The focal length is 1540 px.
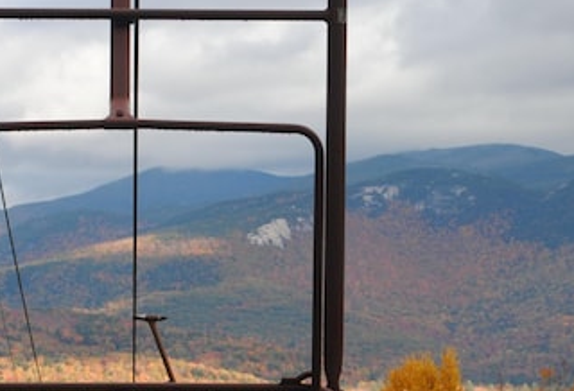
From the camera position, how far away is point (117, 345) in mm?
72662

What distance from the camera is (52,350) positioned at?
69.0 m

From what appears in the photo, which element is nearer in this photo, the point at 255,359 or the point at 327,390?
the point at 327,390

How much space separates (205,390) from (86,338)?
217 ft

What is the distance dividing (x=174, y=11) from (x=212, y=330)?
73914mm

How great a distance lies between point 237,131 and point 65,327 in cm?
6750

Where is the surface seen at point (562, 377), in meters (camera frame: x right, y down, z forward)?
(12.91, 8.54, 71.36)

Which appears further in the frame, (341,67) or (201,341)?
(201,341)

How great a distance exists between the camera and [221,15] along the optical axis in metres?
4.41

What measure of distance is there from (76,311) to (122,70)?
71.3 metres

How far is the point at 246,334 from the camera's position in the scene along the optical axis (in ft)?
253

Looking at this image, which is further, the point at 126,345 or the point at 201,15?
the point at 126,345

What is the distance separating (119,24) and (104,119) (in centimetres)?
39

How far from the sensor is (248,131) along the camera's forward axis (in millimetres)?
4214

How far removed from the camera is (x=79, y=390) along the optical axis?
14.0 ft

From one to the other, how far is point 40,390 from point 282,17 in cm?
124

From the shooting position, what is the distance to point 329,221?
424 cm

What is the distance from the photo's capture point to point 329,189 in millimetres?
4208

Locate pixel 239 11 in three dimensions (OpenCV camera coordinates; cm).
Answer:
(-13, -52, 434)

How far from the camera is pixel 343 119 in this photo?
13.8 ft

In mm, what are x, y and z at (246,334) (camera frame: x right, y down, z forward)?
(-2025, 6984, 77191)
